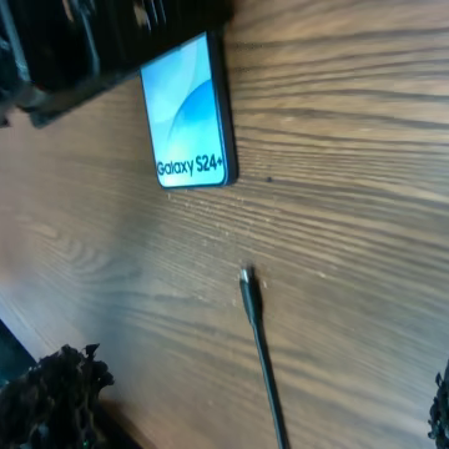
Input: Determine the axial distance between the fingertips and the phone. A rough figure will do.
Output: about 173 mm
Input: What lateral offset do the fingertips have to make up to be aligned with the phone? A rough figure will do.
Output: left by 51 mm
